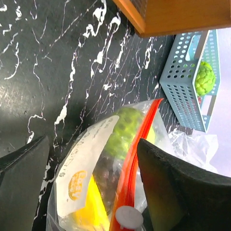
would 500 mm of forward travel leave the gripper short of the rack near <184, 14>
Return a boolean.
false
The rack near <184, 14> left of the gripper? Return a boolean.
false
